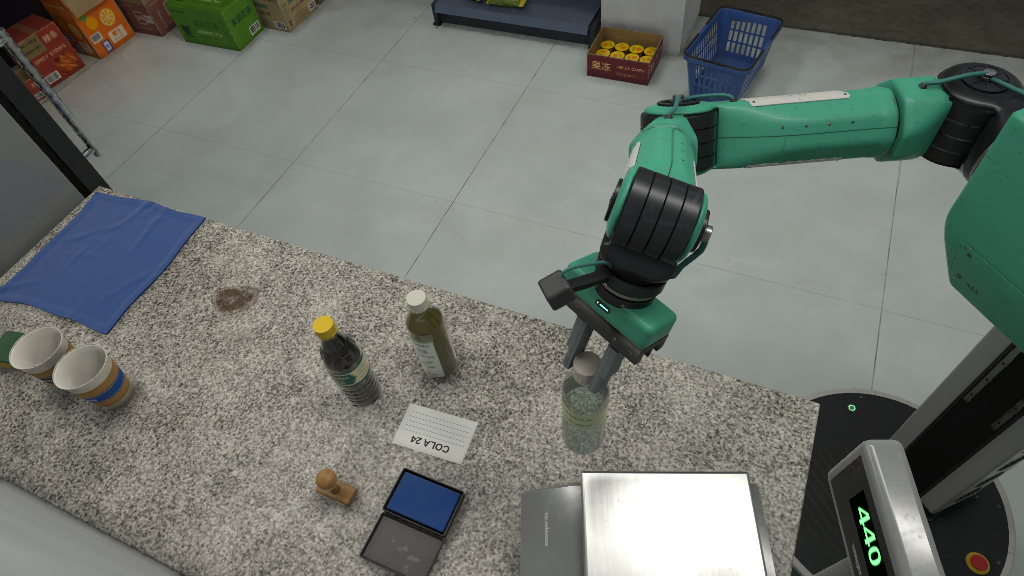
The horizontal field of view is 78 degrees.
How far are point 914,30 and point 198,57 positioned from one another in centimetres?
366.9

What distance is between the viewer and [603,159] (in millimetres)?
2718

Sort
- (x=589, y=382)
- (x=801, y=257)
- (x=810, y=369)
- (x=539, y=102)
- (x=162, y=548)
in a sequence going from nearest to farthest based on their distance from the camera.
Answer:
(x=589, y=382)
(x=162, y=548)
(x=810, y=369)
(x=801, y=257)
(x=539, y=102)

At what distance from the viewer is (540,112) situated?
115.91 inches

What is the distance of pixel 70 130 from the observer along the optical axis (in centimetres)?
322.9

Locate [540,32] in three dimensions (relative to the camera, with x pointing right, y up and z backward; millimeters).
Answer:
(146, 1309, -3271)

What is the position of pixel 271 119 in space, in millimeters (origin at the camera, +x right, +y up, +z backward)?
(-1174, 822, -3116)

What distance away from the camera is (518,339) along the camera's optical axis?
1.163 metres

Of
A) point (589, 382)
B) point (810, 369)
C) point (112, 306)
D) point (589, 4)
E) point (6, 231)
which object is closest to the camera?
point (589, 382)

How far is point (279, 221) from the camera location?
2.690 metres

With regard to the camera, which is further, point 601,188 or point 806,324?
point 601,188

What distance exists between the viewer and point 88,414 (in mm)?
1160

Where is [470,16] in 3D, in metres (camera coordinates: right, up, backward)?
(-0.215, 1.406, -3.307)

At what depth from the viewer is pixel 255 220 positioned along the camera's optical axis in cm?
270.8

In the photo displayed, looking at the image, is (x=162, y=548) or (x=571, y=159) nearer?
(x=162, y=548)

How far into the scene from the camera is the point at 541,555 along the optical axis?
873 mm

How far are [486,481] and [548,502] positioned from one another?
14.1 cm

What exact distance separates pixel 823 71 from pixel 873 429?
6.321ft

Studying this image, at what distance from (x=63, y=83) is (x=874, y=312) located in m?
4.095

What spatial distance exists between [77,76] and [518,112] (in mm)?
2518

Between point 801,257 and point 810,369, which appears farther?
point 801,257

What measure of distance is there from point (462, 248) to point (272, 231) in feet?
2.701

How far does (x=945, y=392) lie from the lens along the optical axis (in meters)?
1.305
